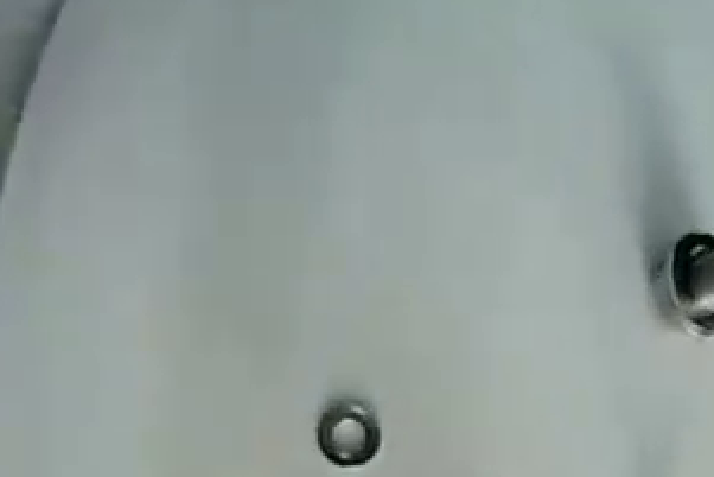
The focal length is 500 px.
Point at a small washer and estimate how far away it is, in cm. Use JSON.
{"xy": [345, 428], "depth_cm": 15.5}
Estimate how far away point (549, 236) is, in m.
0.169
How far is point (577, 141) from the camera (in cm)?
17.8
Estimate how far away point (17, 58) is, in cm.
20.1
